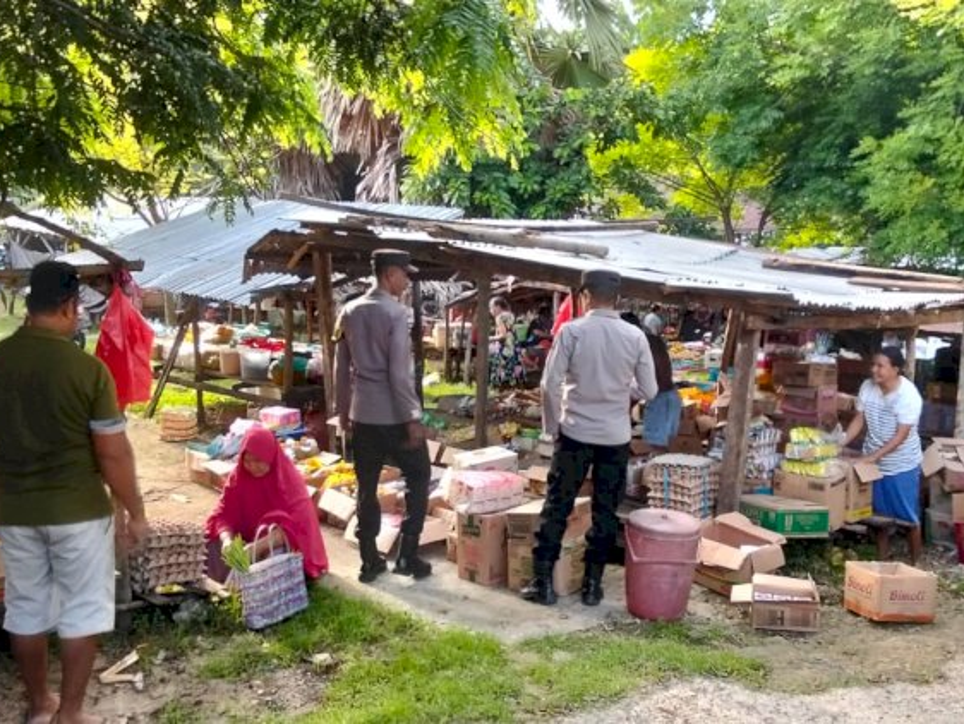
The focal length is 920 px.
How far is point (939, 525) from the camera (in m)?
7.945
